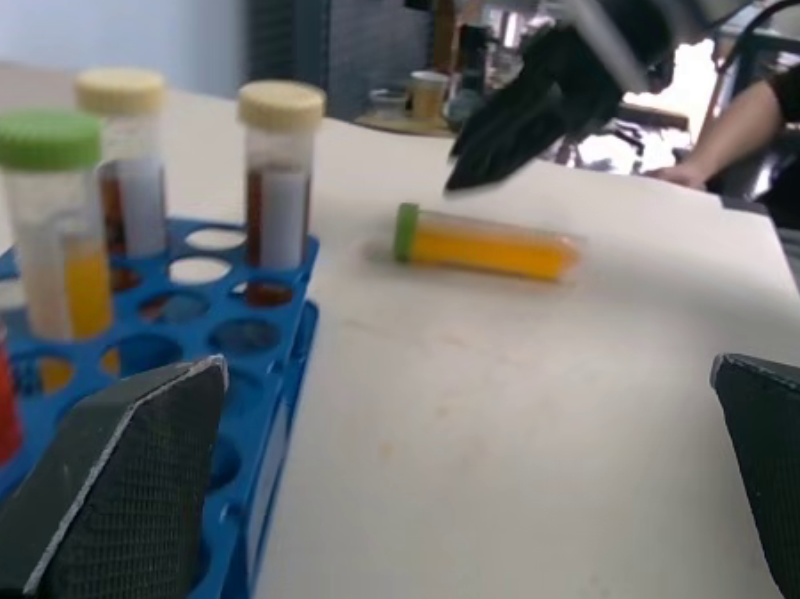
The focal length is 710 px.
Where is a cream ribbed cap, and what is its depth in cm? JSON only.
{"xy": [285, 107], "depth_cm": 27.3}
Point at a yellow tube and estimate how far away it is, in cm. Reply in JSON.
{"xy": [431, 237], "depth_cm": 41.7}
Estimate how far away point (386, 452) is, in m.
0.279
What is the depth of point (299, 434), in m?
0.283
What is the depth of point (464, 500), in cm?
25.9
